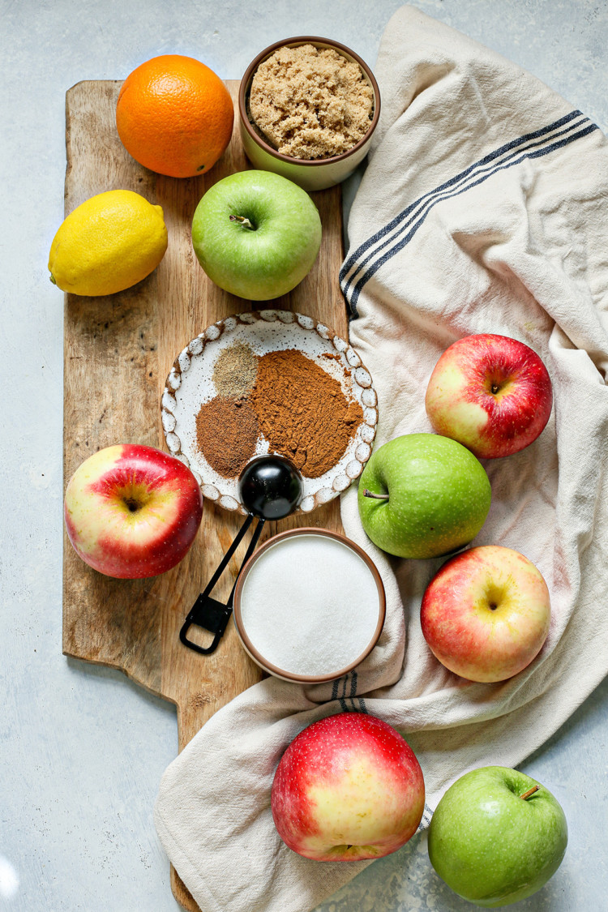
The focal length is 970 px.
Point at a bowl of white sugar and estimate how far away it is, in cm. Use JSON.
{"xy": [309, 605], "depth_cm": 54.7}
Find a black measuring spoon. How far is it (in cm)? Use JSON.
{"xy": [262, 505], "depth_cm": 55.9}
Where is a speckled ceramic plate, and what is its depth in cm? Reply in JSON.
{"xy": [262, 343], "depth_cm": 59.7}
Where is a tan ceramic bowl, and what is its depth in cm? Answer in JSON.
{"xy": [250, 644], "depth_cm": 54.6}
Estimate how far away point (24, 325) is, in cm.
61.3
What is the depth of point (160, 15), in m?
0.635
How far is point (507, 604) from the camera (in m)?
0.548
